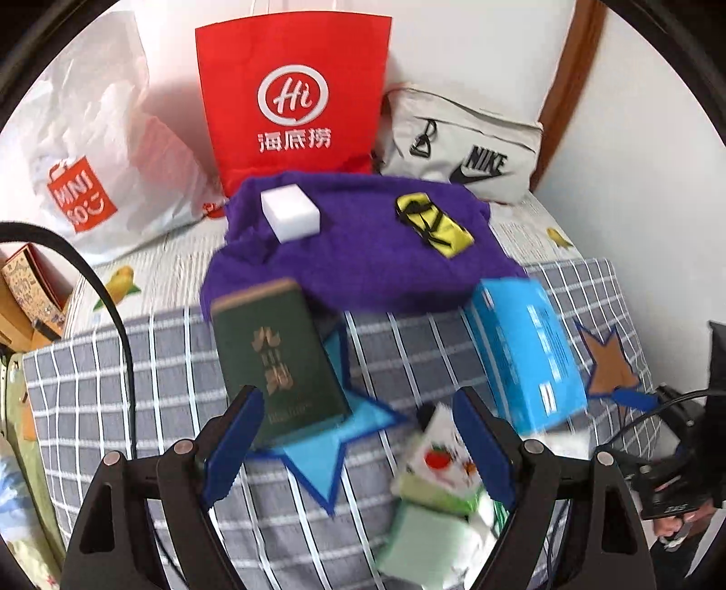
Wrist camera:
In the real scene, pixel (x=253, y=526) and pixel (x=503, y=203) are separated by 60 centimeters, point to point.
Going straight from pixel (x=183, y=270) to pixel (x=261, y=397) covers 27 centimeters.
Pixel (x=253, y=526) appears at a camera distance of 16 centimeters.
